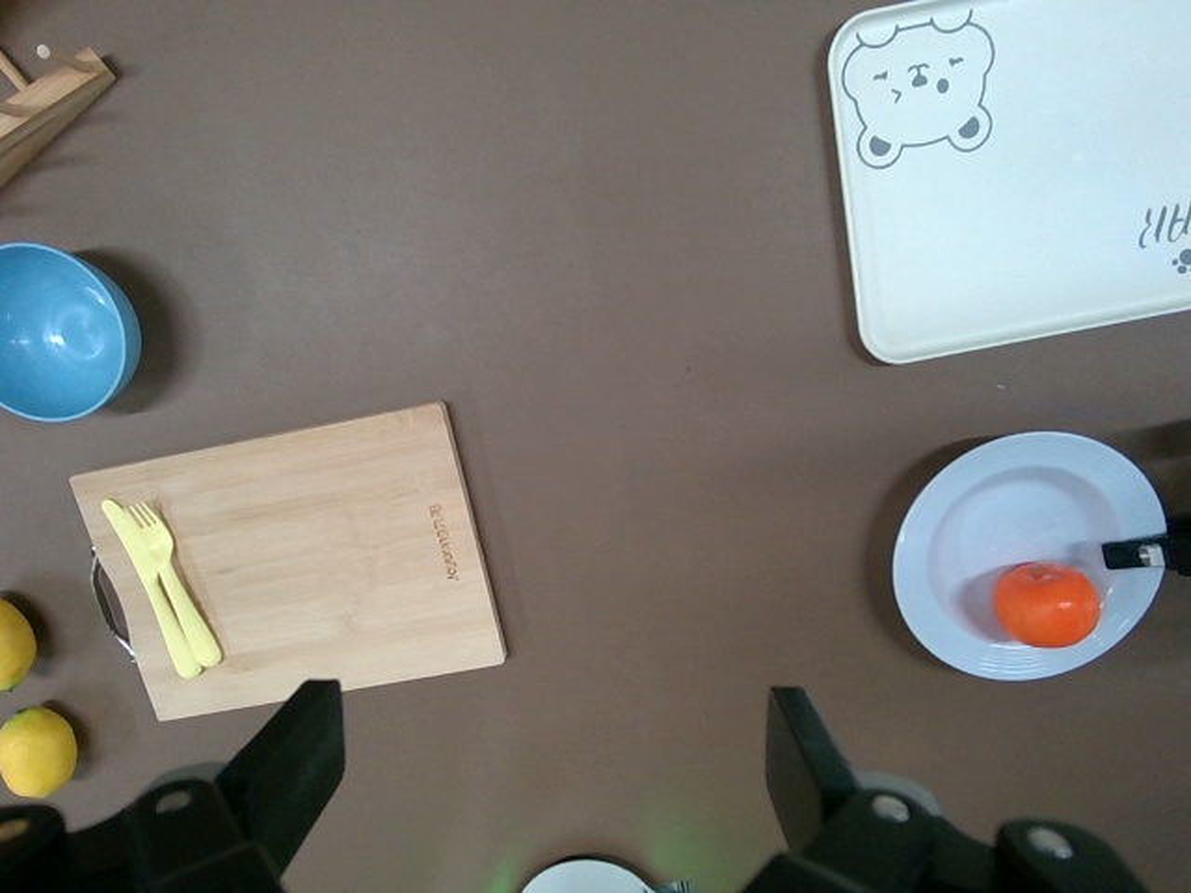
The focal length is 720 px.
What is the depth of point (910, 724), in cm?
66.7
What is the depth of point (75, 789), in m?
0.688
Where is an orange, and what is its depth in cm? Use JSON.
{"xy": [1048, 605], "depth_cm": 57.0}
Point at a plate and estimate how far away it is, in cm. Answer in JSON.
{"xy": [1039, 493], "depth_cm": 61.2}
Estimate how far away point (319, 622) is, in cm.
63.6
